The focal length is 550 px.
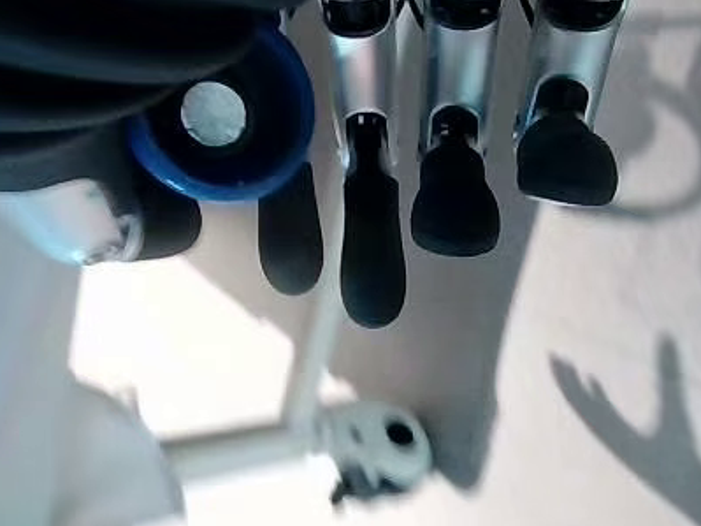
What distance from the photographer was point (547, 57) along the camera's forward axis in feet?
0.427

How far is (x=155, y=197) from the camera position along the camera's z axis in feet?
0.317

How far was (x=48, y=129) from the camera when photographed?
6.5cm

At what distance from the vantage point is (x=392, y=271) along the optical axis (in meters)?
0.131

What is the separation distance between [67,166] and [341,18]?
7.6 centimetres

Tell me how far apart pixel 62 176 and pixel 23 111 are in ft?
0.079

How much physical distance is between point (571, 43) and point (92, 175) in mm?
104

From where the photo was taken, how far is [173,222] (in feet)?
0.343

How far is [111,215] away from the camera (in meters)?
0.093

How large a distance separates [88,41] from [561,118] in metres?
0.107

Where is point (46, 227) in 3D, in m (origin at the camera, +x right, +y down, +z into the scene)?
(-0.049, -0.006, 0.093)

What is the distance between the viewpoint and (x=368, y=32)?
0.133 meters

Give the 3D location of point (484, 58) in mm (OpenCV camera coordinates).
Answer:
(34, -51, 138)

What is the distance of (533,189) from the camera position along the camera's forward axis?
12.8cm

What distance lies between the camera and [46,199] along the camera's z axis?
0.086 m

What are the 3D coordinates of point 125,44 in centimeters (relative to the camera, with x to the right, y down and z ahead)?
(-2.2, -2.2, 5.6)

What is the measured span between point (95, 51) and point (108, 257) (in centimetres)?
5.7

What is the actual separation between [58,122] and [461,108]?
10.4 cm
